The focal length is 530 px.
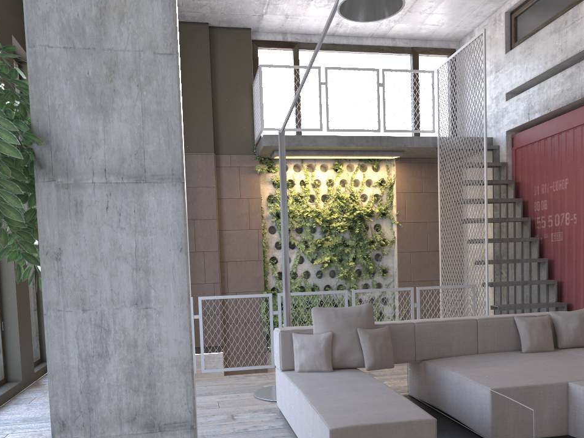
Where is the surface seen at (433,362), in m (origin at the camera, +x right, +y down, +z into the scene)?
(1.25, 1.26, 4.59)

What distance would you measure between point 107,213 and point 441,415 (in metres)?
3.65

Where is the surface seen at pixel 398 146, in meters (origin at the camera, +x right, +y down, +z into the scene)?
(1.63, -1.09, 8.40)

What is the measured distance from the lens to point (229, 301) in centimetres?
856

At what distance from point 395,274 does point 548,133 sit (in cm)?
318

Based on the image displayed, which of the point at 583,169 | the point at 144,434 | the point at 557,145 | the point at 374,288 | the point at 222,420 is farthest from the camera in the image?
the point at 374,288

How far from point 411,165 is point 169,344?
8.21 metres

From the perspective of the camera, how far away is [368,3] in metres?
3.75

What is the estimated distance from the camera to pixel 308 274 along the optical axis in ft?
30.1

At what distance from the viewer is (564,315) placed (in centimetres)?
496

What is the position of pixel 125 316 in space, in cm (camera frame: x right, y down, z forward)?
(-48, 28, 152)

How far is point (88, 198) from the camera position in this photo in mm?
1534

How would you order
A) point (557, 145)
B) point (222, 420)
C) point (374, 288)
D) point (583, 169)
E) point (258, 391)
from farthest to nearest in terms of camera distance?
1. point (374, 288)
2. point (557, 145)
3. point (583, 169)
4. point (258, 391)
5. point (222, 420)

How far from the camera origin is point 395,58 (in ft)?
31.6

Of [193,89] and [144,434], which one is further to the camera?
[193,89]

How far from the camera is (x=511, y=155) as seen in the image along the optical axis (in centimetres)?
834

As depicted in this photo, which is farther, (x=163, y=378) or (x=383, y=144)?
(x=383, y=144)

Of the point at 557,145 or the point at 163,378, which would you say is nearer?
the point at 163,378

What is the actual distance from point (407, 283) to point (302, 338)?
502 centimetres

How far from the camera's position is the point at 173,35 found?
1.62 m

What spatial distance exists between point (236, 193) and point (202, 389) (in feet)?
12.3

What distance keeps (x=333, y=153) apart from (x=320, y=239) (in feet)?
4.63

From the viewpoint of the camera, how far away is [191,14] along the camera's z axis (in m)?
8.51
